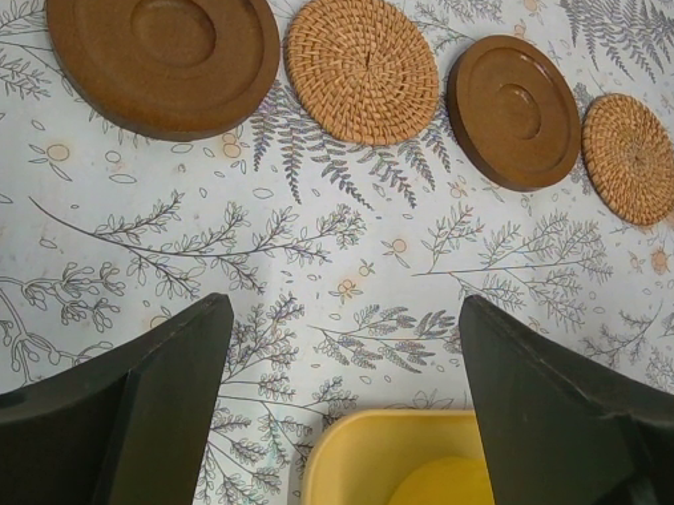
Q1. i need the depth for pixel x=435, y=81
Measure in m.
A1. 0.317m

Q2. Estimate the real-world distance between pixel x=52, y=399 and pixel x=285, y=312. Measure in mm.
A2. 184mm

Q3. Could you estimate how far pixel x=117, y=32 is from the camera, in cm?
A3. 24.2cm

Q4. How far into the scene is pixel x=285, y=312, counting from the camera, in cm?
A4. 26.0cm

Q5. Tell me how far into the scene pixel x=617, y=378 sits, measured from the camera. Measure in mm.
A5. 87mm

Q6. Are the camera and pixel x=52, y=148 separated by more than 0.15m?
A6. yes

